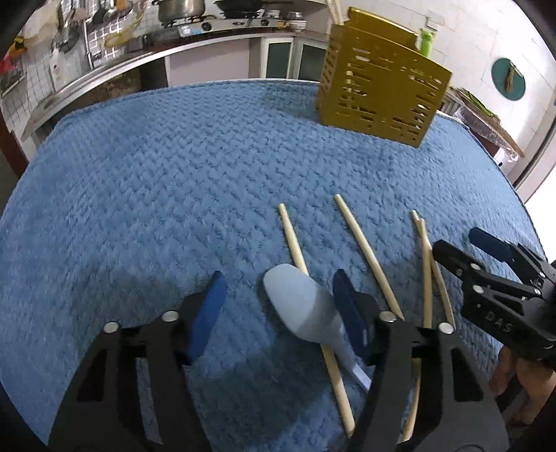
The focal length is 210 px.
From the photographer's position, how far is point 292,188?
0.175 m

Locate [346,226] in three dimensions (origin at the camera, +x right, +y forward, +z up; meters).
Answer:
(0.052, 0.159, -0.004)

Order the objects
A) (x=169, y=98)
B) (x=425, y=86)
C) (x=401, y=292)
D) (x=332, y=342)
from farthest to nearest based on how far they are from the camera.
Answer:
(x=169, y=98), (x=425, y=86), (x=401, y=292), (x=332, y=342)

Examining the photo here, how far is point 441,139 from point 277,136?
32.1 cm

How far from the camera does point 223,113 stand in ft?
0.783

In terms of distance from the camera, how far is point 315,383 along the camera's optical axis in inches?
3.75

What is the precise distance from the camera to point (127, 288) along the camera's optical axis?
0.370 feet

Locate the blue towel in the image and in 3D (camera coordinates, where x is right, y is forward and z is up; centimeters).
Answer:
[173,181], at (-9.0, 16.8, 3.5)

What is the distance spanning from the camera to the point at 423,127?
0.222 meters

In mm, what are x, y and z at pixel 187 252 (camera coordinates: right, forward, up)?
(-61, 134, -21)

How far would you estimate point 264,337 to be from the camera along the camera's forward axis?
0.109 meters

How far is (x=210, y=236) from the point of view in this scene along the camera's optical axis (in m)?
0.143

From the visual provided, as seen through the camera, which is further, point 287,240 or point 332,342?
point 287,240

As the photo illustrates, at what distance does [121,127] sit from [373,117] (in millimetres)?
336

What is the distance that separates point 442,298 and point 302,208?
140 millimetres

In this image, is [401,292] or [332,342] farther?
[401,292]

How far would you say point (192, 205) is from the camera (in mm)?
156

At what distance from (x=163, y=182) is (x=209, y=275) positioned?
0.098m
